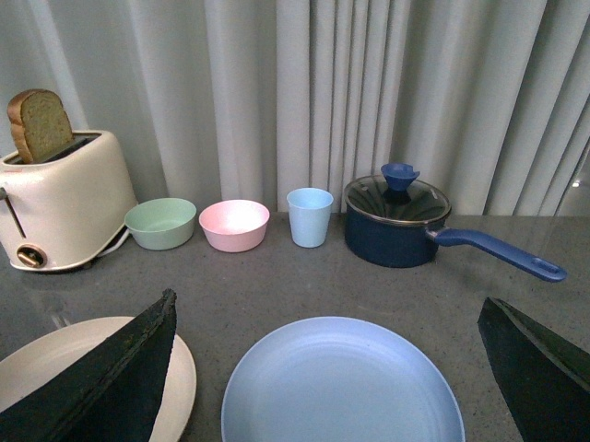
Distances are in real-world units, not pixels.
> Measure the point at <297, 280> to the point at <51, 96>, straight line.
about 46.7 cm
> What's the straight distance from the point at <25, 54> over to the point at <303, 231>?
about 54.2 cm
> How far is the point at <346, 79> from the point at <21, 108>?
about 47.1 cm
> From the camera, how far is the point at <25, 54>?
about 59.8 cm
